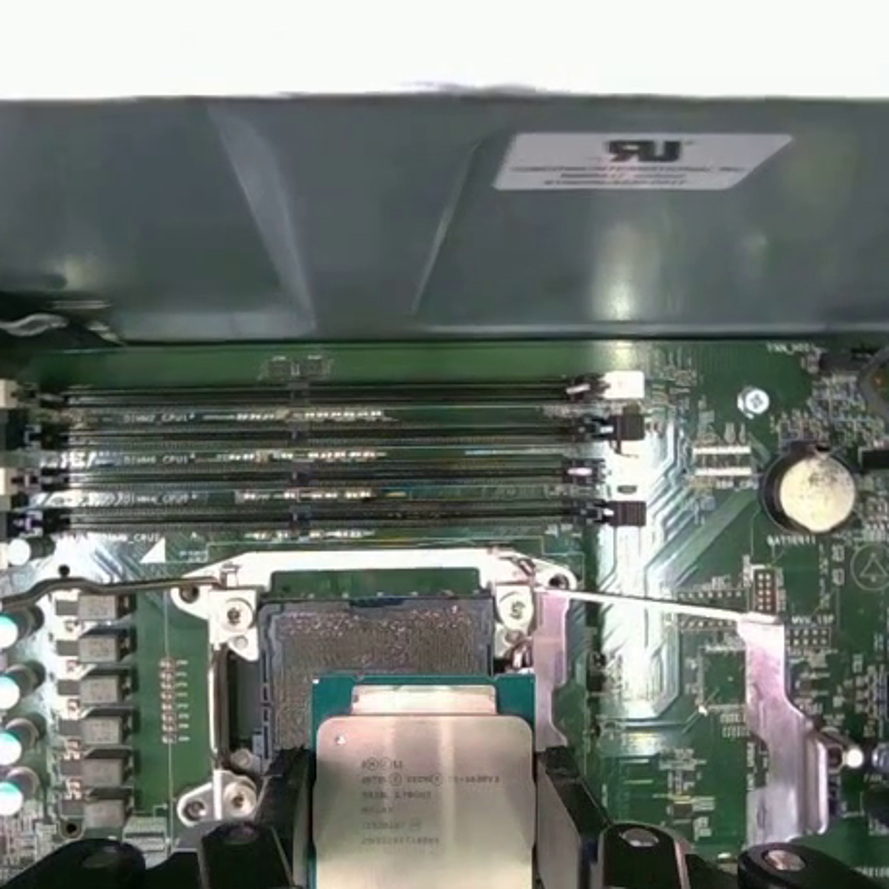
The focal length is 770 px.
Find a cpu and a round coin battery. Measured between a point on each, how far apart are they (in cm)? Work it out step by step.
Cpu: pixel (424, 818), depth ≈ 14.8 cm
Round coin battery: pixel (808, 488), depth ≈ 19.5 cm
Offset in the image plane ≈ 11.9 cm
Depth offset = 19.5 - 14.8 = 4.7 cm
Total distance = sqrt(offset in the image plane^2 + depth offset^2) = sqrt(11.9^2 + 4.7^2) = 12.8 cm
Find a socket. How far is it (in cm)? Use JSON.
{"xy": [377, 651], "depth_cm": 19.4}
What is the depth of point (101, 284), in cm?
14.7
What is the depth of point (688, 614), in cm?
20.0
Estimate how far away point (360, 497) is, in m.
0.20
